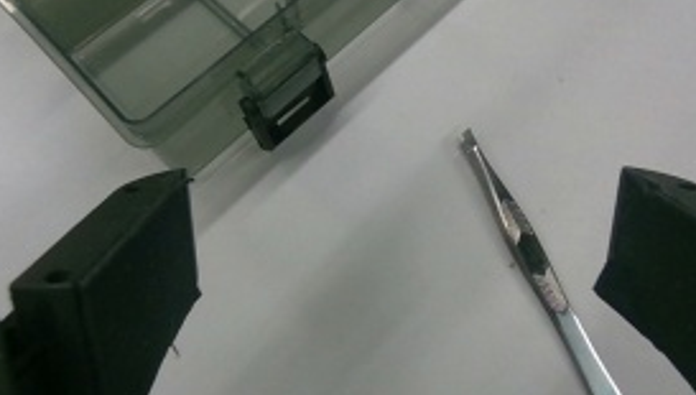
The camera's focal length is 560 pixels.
distance from camera to point (133, 307): 74 millimetres
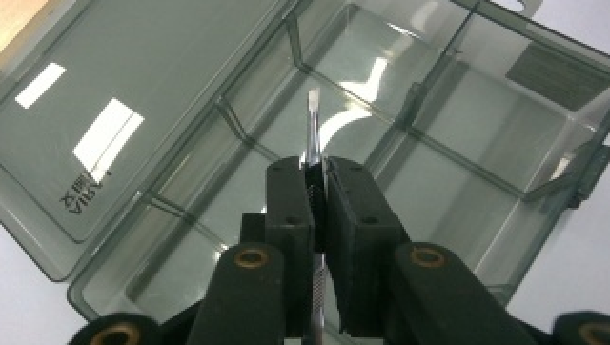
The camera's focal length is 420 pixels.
distance from camera to point (597, 338): 57 millimetres
